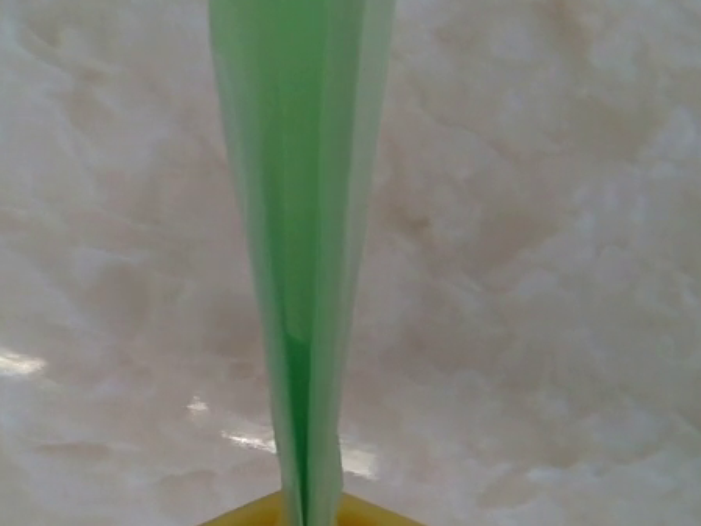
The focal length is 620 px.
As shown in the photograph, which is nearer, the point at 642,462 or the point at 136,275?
the point at 136,275

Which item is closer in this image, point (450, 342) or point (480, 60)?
point (450, 342)

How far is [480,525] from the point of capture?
0.811 feet

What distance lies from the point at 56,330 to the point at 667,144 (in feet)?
0.96

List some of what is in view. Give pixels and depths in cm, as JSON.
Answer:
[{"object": "folded pale green paper plane", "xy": [303, 142], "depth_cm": 24.5}]

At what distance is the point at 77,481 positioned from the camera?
0.19 meters

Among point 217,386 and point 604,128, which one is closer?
point 217,386

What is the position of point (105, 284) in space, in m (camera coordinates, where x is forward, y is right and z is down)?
(0.204, -0.084, 0.007)

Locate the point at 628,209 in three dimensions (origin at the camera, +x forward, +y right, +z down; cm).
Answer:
(30.1, 13.1, -2.5)

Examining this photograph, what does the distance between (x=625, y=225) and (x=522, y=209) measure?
0.06m

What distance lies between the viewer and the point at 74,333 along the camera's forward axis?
0.649 feet

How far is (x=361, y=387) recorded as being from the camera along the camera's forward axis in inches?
9.25

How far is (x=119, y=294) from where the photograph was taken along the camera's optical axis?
0.20 metres

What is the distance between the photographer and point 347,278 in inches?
9.49

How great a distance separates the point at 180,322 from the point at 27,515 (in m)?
0.08

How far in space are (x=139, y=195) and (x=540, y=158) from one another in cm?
17.7

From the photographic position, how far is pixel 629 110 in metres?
0.31

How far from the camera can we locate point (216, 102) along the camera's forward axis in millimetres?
228
